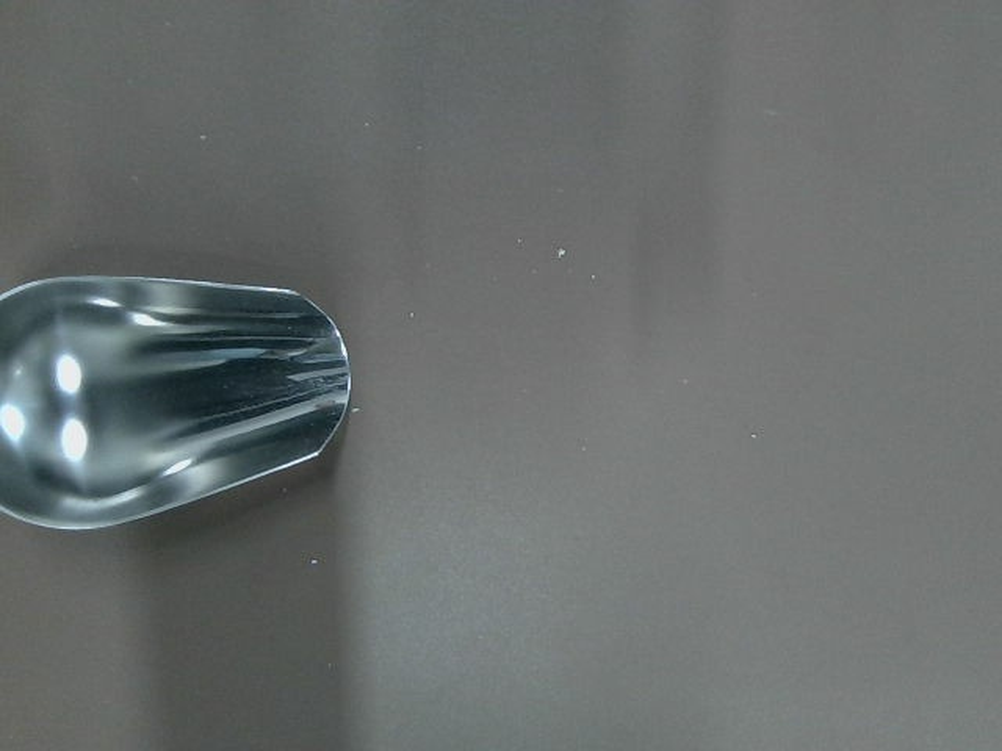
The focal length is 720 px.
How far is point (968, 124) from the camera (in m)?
0.318
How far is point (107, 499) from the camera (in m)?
0.294
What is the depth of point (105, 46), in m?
0.301
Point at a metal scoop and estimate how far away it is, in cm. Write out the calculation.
Position in the image: (154, 395)
Edge pixels: (175, 280), (175, 506)
Size in the image = 506 - 280 = 226 px
Real size ≈ 9.3 cm
Distance from the camera = focal length × real size / size in the image = 720 × 9.3 / 226 = 29.6 cm
